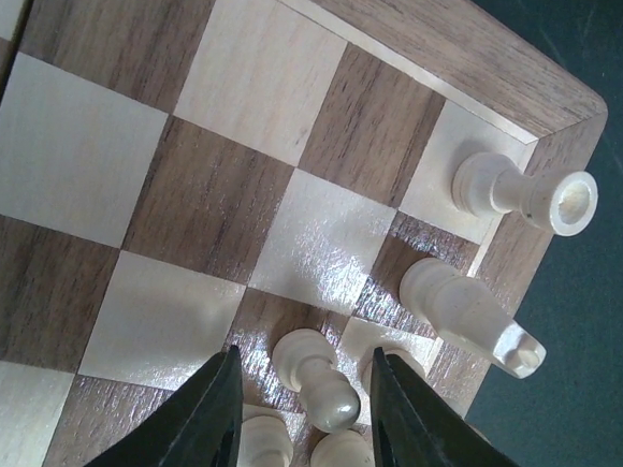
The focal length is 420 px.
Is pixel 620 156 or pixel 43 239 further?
pixel 620 156

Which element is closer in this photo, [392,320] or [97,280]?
[97,280]

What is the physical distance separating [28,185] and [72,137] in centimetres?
1.3

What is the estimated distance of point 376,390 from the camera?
0.089 m

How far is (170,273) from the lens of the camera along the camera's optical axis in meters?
0.094

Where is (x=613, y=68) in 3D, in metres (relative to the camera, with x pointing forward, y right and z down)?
(0.151, 0.109, -0.060)

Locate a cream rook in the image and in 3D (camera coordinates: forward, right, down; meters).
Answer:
[503,189], at (0.099, 0.045, -0.010)

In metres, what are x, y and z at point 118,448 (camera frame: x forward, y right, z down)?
(0.054, -0.025, 0.028)

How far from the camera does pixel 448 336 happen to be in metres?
0.099

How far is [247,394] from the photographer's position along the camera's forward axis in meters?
0.109

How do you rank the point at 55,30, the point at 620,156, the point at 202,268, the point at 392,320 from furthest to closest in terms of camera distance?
the point at 620,156, the point at 392,320, the point at 202,268, the point at 55,30

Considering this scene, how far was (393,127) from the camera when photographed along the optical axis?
10.3 centimetres

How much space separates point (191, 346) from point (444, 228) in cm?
7.2

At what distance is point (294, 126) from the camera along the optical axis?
3.74 inches

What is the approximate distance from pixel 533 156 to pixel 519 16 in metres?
0.051

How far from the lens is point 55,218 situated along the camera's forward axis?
0.084 meters

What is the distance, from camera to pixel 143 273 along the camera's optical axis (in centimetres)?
9.2

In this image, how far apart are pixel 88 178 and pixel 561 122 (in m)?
0.123
